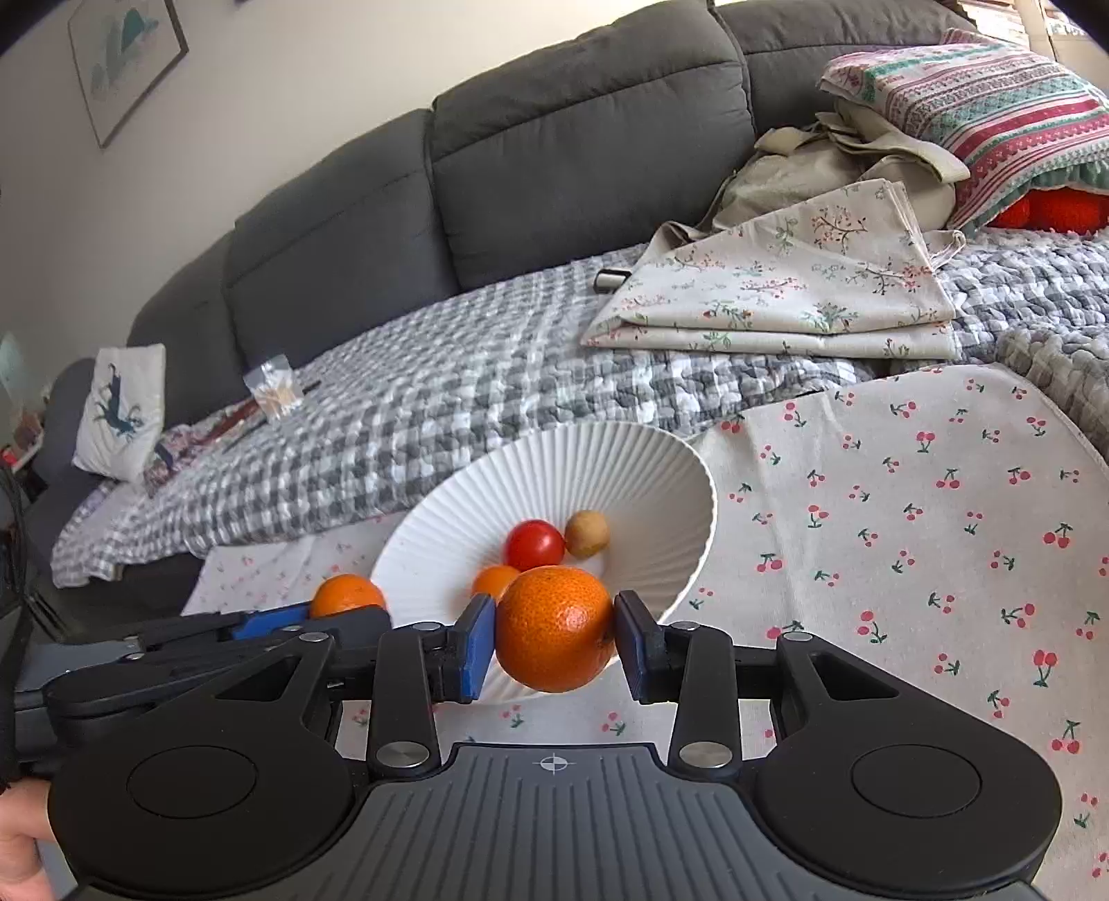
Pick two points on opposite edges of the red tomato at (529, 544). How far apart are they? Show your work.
Real size ≈ 3.6 cm
Endpoints: (504, 549), (562, 538)
Size in pixels = √((562 - 504)² + (549 - 538)²) = 59 px
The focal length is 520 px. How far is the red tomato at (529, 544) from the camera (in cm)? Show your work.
Distance from the camera = focal length × real size / size in pixels = 520 × 3.6 / 59 = 31.7 cm
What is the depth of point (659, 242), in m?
0.64
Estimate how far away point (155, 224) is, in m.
1.09
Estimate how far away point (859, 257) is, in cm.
37.7
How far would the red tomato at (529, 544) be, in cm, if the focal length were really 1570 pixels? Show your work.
Distance from the camera = focal length × real size / size in pixels = 1570 × 3.6 / 59 = 95.8 cm
